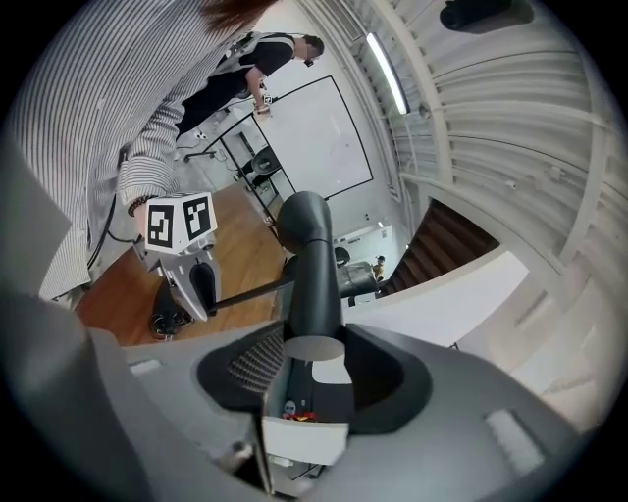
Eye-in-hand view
Measure how far the point at [332, 385] and the point at [308, 113] are from each other. [m]
2.45 metres

What's the range from the camera to the point at [308, 113] in m?
1.15 metres

How far is the point at [316, 181] from me, looking through this camera in m?
1.58 metres

Hey, which is nearer the camera, the point at [290, 151] or the point at [401, 147]?
the point at [290, 151]

Is the point at [256, 141] in excess of 1 metre from the lens? Return a boolean.
true

